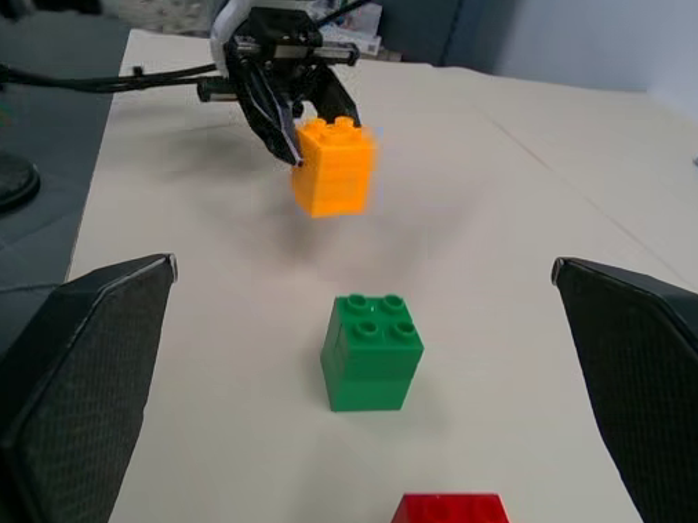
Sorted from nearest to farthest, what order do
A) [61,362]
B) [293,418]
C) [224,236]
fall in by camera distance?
1. [61,362]
2. [293,418]
3. [224,236]

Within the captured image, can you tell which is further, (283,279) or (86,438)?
(283,279)

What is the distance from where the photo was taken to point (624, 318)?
82 millimetres

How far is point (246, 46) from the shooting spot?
0.282m

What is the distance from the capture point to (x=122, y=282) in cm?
7.9

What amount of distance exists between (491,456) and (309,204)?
0.460 ft

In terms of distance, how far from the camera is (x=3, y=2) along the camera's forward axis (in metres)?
0.297

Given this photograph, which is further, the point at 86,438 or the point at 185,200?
the point at 185,200

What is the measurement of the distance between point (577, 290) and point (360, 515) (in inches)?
5.12

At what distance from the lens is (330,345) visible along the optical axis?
0.753ft

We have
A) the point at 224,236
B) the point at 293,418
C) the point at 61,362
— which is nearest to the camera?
the point at 61,362

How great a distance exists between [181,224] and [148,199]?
0.107ft

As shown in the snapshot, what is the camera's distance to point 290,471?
0.199 m

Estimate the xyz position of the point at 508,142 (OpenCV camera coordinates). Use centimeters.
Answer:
(15.8, -11.8, 54.2)

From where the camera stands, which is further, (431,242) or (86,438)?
(431,242)

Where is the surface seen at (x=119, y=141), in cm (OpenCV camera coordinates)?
(-16.0, -8.4, 37.1)

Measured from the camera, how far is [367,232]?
13.42 inches

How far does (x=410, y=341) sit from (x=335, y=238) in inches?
5.01

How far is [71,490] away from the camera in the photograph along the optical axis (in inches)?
2.45

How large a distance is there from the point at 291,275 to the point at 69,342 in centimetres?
22.7

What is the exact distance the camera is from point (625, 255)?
1.289ft

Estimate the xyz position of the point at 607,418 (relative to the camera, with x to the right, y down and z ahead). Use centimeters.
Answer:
(3.9, 2.4, 8.5)
